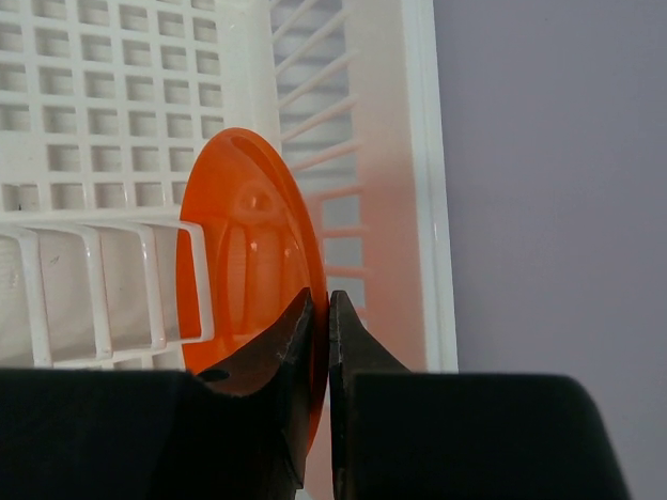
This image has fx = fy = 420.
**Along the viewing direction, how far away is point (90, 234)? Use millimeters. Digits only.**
223

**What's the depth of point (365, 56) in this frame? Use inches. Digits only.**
6.4

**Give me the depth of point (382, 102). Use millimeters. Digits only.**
159

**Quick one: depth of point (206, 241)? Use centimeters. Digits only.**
21.7

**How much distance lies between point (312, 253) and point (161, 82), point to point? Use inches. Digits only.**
6.5

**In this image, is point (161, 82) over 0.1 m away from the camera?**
yes

